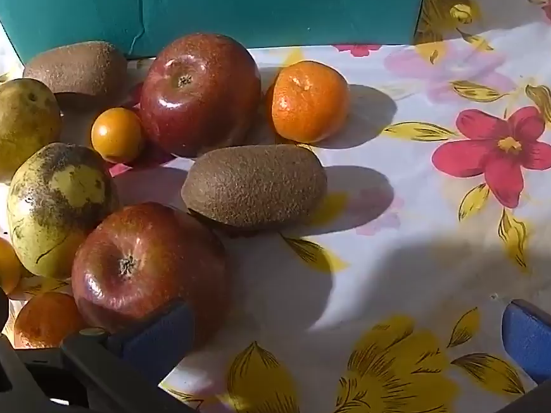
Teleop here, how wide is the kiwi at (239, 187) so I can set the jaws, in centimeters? 3.8 centimeters
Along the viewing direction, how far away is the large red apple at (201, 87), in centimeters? 22.2 centimeters
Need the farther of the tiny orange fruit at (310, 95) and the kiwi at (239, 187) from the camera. The tiny orange fruit
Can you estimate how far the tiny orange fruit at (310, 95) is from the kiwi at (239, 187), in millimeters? 67 millimeters
